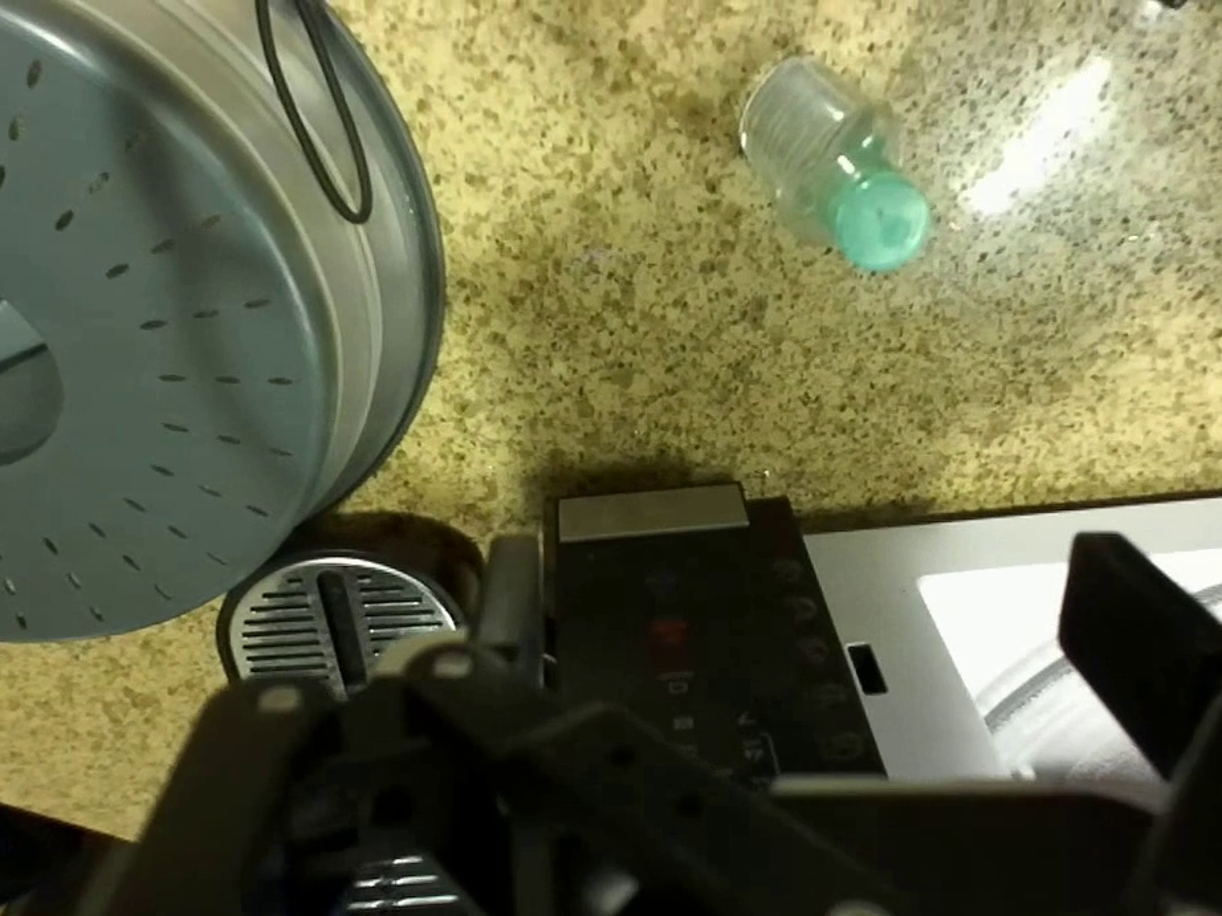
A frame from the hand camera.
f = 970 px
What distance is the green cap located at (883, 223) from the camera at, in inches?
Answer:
approx. 9.1 inches
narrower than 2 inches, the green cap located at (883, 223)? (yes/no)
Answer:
yes
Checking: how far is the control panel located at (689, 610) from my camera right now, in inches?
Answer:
approx. 12.8 inches
